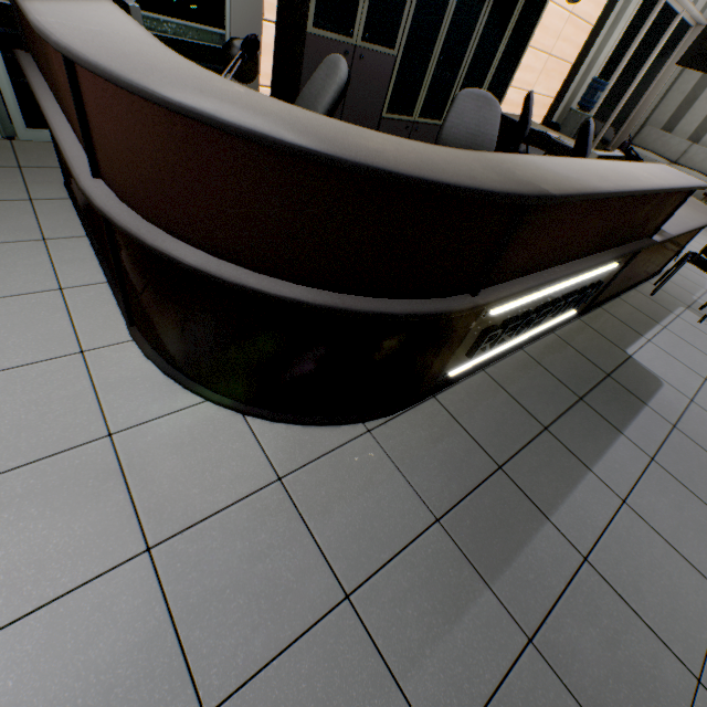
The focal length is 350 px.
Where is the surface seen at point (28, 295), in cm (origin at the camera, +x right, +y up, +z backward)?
(-167, 30, -181)

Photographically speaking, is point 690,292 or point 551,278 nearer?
point 551,278

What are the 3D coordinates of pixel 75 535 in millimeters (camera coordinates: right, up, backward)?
(-931, -609, -1185)

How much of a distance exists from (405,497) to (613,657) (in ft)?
3.09

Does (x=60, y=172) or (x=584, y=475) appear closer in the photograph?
(x=584, y=475)

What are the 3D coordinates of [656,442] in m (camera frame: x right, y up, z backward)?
(1.95, -0.57, -2.27)

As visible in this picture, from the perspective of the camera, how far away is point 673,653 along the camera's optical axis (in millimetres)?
1410

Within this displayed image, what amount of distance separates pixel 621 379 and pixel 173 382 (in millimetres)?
3046

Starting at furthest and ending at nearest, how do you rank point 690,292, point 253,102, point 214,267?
1. point 690,292
2. point 214,267
3. point 253,102

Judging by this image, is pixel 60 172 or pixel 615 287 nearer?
pixel 60 172

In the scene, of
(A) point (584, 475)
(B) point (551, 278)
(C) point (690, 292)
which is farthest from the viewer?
(C) point (690, 292)

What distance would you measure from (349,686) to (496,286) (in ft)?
4.96

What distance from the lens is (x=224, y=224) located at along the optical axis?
3.46 ft

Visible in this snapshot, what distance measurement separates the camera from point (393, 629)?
1229 millimetres

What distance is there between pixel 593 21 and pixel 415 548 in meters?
8.34

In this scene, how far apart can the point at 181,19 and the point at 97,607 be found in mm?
4049

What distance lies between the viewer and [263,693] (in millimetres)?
1041

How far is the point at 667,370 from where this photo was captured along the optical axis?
2.94 meters

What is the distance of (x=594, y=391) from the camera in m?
2.48

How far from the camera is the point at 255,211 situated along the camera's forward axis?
1.00 metres

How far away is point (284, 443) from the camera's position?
5.27 ft

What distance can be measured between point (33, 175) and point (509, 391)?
366 cm

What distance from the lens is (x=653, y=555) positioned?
1696 mm
